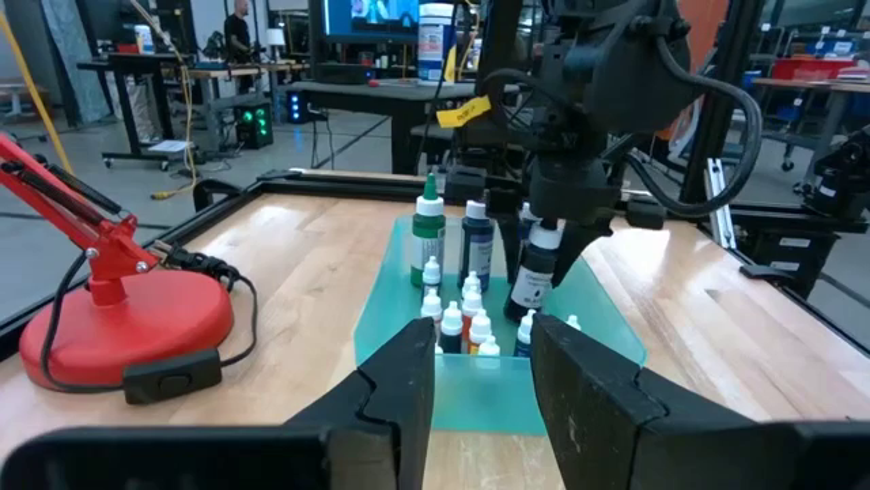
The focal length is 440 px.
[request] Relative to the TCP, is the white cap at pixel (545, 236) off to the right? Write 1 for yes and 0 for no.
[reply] 1
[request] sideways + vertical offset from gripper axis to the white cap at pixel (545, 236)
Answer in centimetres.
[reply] Right by 7.5 cm, down by 5.6 cm.
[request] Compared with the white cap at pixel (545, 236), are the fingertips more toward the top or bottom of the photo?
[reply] Bottom.
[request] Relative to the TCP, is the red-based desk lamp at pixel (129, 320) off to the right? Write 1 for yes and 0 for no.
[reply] 0
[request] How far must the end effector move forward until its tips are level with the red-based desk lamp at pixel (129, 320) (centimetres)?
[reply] Approx. 21.6 cm.
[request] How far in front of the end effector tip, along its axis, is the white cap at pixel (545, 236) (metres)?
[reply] Approx. 0.242 m.
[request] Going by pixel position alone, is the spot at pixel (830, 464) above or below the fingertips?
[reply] Below.
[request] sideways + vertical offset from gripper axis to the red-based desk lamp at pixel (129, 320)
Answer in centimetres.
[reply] Left by 26.2 cm, down by 12.0 cm.
